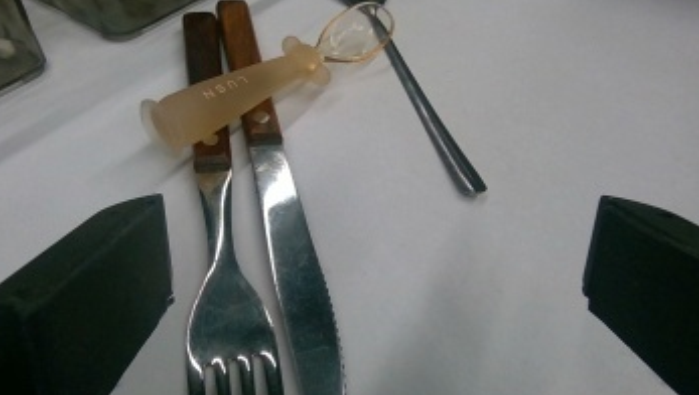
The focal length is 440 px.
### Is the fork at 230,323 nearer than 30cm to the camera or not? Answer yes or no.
Yes

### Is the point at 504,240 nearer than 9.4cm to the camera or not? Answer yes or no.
No

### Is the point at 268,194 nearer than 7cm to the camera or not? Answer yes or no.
No

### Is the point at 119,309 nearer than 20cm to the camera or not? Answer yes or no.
Yes

